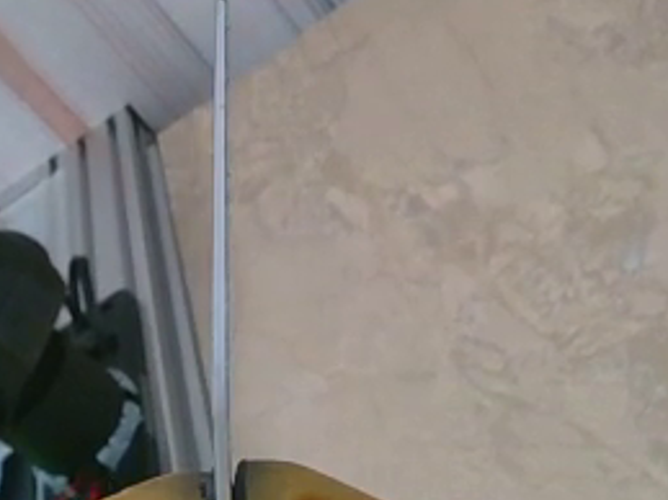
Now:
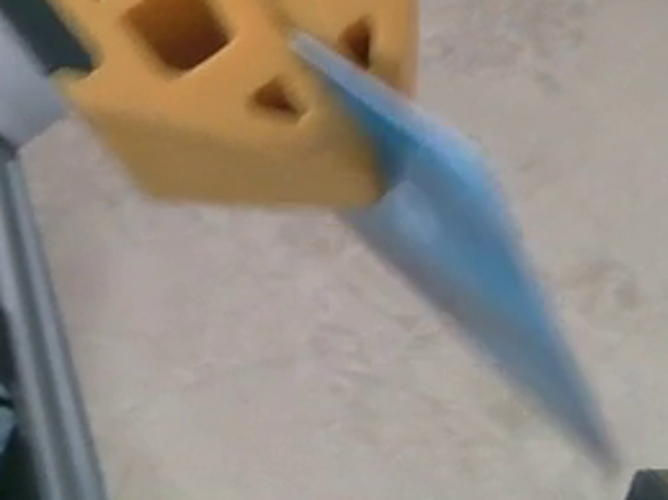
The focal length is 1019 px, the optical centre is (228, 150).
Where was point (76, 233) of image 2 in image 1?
[211, 224]
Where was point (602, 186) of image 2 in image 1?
out of view
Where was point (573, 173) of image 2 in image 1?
out of view
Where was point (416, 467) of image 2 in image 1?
out of view
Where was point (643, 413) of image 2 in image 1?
out of view
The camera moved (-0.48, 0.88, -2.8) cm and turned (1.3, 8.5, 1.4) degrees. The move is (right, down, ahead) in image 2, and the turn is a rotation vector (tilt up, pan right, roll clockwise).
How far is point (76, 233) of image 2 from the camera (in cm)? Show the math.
Same point in image 1: (211, 224)
Lens distortion: small
Without the rotation = (211, 224) rotated by (-1.3, -8.5, -1.4) degrees = (60, 251)
Disparity in y = 251 - 233 = 18 px
Pixels from centre = 251 - 150 = 101 px
Depth = (focal length * move down - pixels from centre * move ahead) / disparity = (1019 * 0.88 - 101 * (-2.8)) / 18 = (896.72 - (-282.8)) / 18 = 1179.52 / 18 = 65.5 cm
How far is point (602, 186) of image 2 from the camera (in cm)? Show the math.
Same point in image 1: out of view, so can't triangulate
Estimated depth ~ 46.4 cm
